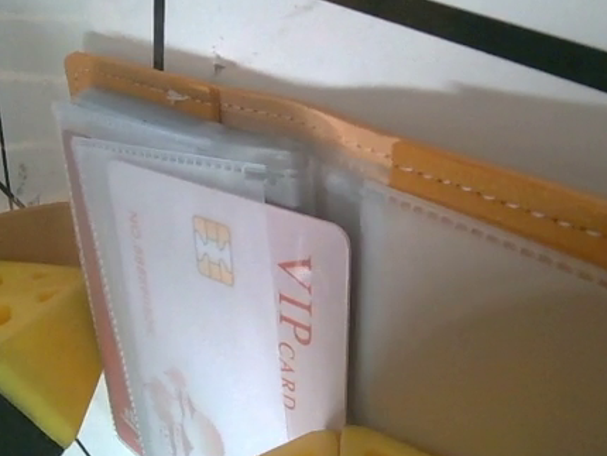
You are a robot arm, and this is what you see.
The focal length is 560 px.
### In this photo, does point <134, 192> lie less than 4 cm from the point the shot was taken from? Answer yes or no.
No

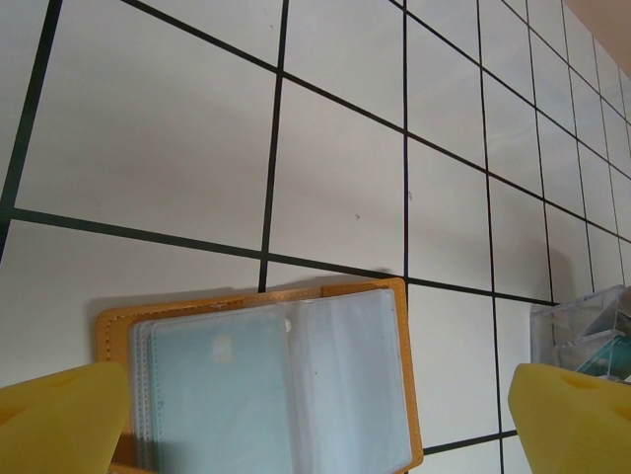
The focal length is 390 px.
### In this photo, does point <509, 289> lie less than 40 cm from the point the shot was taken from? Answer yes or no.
Yes

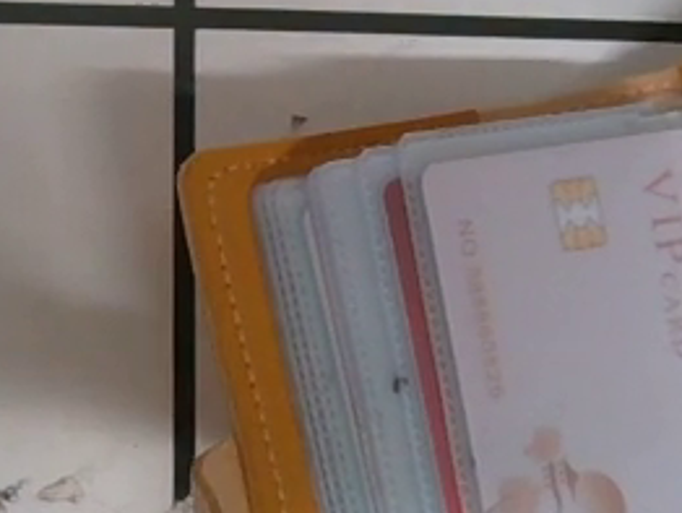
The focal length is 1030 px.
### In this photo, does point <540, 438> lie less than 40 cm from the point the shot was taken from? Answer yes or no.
Yes

